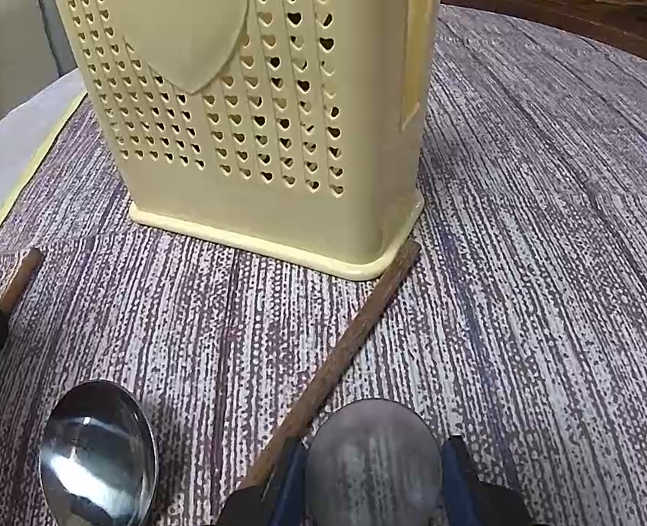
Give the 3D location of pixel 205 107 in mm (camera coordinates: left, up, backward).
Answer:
(40, 53, -148)

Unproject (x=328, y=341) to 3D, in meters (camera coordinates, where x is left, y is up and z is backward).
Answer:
(-0.002, -0.026, -0.153)

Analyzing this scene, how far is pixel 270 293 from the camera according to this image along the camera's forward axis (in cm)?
17.1

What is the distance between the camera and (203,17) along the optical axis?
12.1 cm

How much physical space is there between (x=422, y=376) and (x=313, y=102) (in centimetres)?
8.9

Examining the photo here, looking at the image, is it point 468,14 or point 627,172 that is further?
point 468,14

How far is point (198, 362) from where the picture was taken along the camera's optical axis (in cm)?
15.1

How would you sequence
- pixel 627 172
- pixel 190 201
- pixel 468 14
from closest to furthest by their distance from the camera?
pixel 190 201 < pixel 627 172 < pixel 468 14

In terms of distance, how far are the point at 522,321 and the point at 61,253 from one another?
8.11 inches

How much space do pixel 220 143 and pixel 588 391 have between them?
148mm

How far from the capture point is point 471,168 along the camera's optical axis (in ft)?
0.734

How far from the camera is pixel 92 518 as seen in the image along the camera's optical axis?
0.098 meters

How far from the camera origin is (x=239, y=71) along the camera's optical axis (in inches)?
5.21

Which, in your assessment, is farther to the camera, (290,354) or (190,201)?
(190,201)

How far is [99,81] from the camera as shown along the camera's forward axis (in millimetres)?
162

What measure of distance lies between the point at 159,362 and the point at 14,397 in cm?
6.5

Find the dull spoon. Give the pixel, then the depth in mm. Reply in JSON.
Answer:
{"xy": [372, 487], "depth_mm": 102}

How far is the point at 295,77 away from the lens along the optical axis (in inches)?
4.99
